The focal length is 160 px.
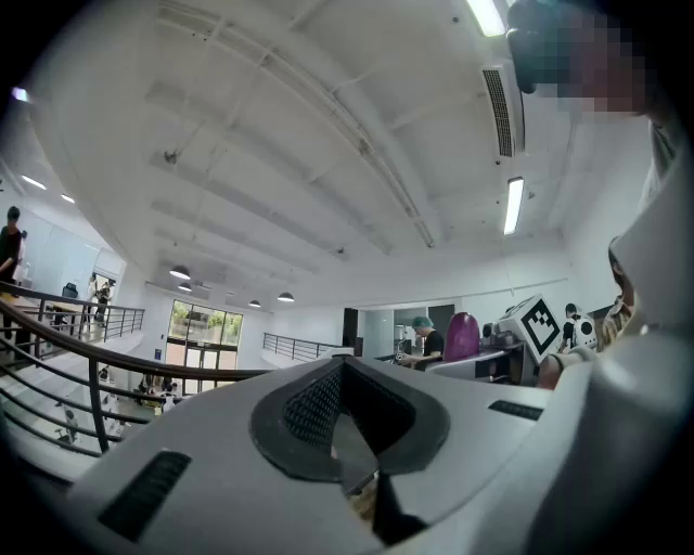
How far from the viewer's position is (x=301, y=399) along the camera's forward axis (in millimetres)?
69

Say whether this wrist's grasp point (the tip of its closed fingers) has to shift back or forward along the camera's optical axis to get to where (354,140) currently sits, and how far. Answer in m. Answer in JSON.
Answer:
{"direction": "forward", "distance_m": 1.680}

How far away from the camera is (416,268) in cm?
414.3

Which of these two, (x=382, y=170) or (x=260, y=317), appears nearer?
(x=382, y=170)

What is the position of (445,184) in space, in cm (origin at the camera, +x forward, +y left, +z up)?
(236.6, -173.5, 155.7)

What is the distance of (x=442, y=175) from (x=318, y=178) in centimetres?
215.4

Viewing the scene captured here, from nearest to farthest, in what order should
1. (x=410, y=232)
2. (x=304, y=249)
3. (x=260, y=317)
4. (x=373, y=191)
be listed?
(x=373, y=191)
(x=410, y=232)
(x=304, y=249)
(x=260, y=317)

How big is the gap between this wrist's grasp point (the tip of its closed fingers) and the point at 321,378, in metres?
0.034

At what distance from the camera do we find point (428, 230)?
3411mm

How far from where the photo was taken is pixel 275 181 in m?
2.808

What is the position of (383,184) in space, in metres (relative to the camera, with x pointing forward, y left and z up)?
(2.403, -0.613, 1.445)

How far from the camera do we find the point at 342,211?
11.084 ft

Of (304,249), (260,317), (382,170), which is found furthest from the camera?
(260,317)

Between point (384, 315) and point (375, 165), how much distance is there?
4.945 m

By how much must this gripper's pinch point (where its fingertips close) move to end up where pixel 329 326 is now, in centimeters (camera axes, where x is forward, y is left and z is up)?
(547.2, 58.2, -181.5)

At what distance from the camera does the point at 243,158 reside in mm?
2261

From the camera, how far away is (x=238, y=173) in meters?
2.564

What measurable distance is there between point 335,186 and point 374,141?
3.982 ft

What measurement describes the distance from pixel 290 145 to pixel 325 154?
58.0 centimetres

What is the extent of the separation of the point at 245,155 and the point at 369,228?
305.1cm

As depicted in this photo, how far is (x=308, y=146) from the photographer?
82.56 inches

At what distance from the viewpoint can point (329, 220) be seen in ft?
12.709

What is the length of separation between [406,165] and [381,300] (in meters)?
3.404

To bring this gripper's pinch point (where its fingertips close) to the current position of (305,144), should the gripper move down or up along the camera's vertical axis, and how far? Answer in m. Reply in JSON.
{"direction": "up", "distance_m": 2.029}

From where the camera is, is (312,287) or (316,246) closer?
(316,246)

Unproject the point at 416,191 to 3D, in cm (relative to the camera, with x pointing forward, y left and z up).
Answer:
(251.5, -124.1, 143.9)

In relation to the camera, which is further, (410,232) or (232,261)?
(232,261)
